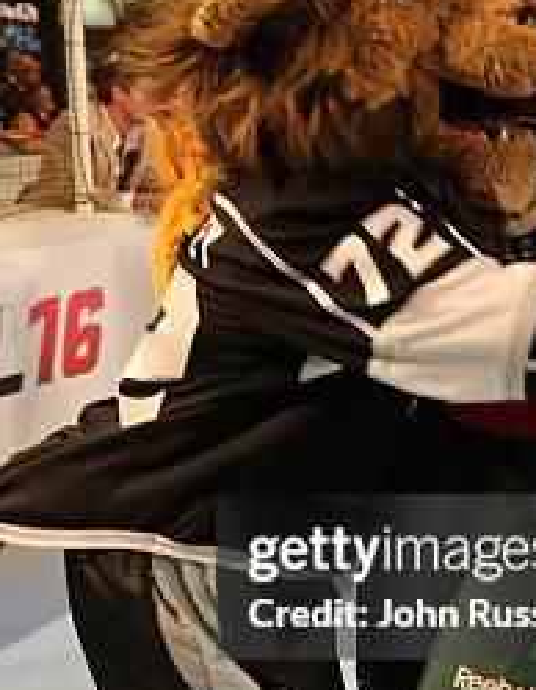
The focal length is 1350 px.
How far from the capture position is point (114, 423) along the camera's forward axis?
1313 millimetres

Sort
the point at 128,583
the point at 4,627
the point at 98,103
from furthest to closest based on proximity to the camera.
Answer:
the point at 98,103, the point at 4,627, the point at 128,583

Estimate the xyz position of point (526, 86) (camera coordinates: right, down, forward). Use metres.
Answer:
(0.24, -0.24, 1.23)

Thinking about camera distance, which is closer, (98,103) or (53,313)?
(53,313)

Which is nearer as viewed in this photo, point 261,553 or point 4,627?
point 261,553

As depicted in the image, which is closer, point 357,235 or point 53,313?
point 357,235

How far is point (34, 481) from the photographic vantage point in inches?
52.3

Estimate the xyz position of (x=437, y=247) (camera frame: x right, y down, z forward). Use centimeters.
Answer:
(14, -8, 110)

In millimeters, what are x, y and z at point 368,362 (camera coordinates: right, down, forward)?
(83, 14, 1107)

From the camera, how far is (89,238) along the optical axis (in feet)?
11.3

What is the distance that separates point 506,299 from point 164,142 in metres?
0.79

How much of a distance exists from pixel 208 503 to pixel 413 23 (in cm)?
48

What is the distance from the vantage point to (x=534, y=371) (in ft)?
3.53

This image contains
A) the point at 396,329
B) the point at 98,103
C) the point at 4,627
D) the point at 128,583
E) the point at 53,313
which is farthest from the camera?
the point at 98,103

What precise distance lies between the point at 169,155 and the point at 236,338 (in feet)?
2.04

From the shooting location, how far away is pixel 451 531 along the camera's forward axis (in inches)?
52.7

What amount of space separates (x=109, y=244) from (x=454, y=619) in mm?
2311

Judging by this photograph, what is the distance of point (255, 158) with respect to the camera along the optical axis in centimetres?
121

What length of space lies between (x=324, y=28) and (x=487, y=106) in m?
0.24

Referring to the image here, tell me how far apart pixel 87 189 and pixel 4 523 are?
235 centimetres

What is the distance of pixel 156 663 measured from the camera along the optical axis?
1.32m

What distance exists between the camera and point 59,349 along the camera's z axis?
11.1 ft

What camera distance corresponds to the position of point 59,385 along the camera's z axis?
3.40m
